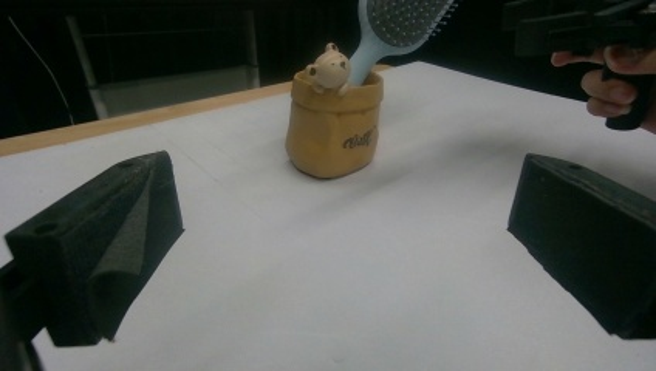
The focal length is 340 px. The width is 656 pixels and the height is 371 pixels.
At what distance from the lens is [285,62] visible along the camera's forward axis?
197.3 centimetres

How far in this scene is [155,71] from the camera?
158.2cm

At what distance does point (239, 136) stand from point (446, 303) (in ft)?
0.867

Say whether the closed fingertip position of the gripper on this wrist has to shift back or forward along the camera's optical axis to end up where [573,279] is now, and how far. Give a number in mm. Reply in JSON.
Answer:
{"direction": "back", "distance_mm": 30}

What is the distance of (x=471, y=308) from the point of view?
0.184 meters

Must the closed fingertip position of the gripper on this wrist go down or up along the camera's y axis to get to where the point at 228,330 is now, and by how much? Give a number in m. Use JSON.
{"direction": "down", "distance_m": 0.077}

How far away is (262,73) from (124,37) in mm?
670

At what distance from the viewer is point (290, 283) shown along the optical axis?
0.194 meters

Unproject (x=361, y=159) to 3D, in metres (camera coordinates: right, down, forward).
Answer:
(0.028, -0.023, 0.294)

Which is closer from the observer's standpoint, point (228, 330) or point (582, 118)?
point (228, 330)

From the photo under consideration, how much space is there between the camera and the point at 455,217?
0.833ft

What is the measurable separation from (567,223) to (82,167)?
34.5 centimetres

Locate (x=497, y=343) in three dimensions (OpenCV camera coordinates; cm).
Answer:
(8.4, 7.9, 16.7)

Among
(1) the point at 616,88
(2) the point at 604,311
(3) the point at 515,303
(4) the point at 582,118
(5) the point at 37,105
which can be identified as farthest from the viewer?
(5) the point at 37,105

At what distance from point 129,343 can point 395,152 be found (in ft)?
0.878

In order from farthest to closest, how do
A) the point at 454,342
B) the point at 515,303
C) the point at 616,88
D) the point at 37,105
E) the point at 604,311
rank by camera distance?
the point at 37,105
the point at 616,88
the point at 515,303
the point at 454,342
the point at 604,311

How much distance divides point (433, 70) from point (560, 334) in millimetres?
556

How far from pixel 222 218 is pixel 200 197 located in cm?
3.5

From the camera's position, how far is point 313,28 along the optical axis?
6.579 feet

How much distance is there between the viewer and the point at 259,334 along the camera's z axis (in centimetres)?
16.6

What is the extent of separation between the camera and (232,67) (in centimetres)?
182.7

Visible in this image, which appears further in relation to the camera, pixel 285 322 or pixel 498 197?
pixel 498 197

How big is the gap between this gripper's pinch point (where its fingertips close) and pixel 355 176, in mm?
190

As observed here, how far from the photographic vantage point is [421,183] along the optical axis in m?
0.293

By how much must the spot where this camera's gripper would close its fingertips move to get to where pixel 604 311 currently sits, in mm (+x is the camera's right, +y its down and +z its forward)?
(54, 31, -37)

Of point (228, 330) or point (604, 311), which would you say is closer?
point (604, 311)

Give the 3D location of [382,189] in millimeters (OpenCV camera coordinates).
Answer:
(45, 3, 282)
